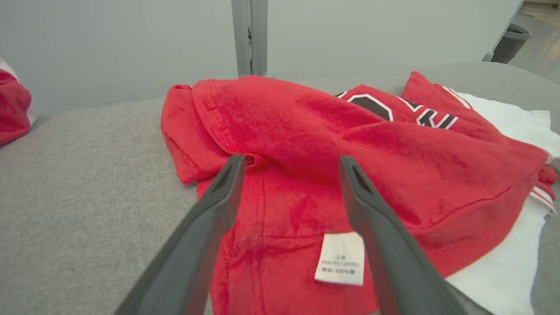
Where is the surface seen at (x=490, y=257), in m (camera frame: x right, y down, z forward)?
(0.139, 0.066, 0.148)

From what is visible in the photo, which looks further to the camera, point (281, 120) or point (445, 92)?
point (445, 92)

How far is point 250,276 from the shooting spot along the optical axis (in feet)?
0.44

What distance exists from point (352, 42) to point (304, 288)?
656 millimetres

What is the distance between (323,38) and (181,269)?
0.64 m

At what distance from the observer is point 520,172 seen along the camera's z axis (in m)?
0.15

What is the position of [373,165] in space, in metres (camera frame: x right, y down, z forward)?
(0.061, 0.005, 0.151)

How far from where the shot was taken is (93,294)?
0.13m

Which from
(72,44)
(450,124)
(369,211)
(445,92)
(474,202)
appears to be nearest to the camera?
(369,211)

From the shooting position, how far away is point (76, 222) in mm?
155

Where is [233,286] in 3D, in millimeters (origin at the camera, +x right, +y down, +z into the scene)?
(-26, 71, 130)

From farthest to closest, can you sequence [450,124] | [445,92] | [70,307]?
[445,92], [450,124], [70,307]

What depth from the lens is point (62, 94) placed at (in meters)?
0.47

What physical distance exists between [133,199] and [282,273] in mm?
118

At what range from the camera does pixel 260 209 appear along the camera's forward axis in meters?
0.16

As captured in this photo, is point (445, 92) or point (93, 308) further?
point (445, 92)

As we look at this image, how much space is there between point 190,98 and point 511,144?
26.6cm

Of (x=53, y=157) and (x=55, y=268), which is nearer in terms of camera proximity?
(x=55, y=268)

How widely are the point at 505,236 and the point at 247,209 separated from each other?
171 mm

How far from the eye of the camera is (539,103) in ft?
1.03

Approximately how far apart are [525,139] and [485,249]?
172mm

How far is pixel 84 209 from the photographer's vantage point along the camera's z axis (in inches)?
6.39

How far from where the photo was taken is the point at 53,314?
0.12m
